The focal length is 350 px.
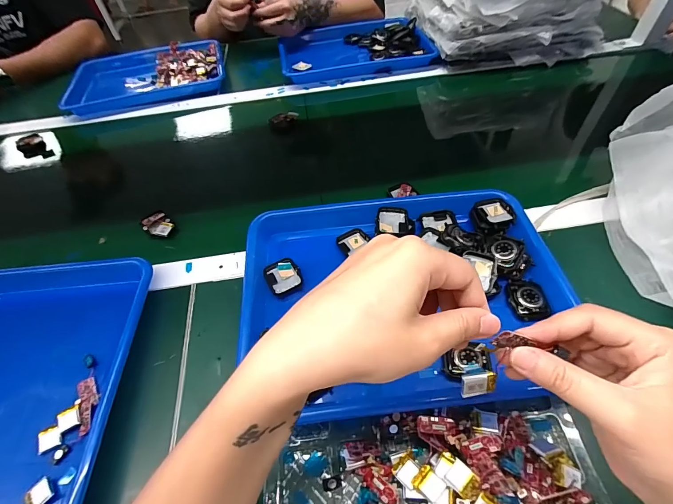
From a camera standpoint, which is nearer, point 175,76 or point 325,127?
point 175,76

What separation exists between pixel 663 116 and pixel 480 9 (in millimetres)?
376

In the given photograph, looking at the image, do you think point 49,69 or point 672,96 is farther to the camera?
point 49,69

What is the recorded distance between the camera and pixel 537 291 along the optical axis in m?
0.353

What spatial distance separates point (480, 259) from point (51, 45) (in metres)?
1.078

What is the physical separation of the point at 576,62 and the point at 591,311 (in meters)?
0.747

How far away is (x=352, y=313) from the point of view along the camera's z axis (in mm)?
158

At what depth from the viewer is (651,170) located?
0.398 metres

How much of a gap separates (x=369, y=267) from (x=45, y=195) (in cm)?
120.0

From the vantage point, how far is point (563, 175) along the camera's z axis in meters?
0.938

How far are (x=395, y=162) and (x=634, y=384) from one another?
57.54 inches

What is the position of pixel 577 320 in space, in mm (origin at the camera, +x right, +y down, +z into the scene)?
(139, 39, 200)

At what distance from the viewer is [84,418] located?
0.331 meters

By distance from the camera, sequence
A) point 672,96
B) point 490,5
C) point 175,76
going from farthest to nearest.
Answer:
point 175,76
point 490,5
point 672,96

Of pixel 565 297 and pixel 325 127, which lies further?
pixel 325 127

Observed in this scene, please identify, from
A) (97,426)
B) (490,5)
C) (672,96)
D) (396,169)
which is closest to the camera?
(97,426)

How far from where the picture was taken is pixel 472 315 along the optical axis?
19.1 cm

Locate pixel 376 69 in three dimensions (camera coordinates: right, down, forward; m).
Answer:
(0.083, -0.379, 0.721)

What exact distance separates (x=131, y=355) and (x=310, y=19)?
0.820m

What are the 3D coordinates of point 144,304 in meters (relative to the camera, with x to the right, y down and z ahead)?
(-0.212, 0.058, 0.383)

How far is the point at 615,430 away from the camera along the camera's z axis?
0.175 meters

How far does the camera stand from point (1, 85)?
30.47 inches

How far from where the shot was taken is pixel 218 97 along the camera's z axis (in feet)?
2.365
